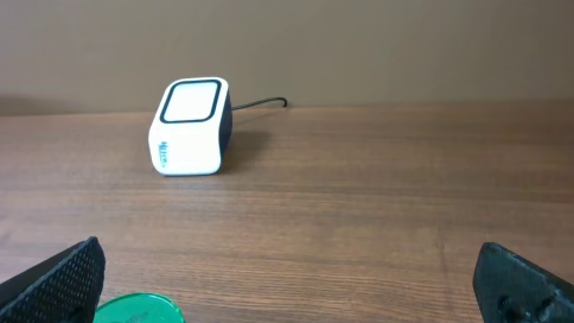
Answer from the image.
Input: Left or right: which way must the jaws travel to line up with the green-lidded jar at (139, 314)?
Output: left
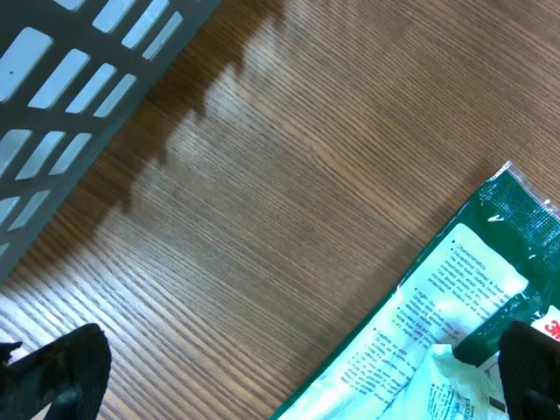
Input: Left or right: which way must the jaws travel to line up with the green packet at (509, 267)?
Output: right
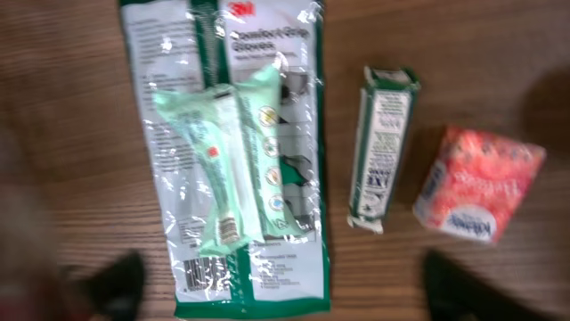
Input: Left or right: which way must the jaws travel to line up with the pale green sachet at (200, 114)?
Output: left
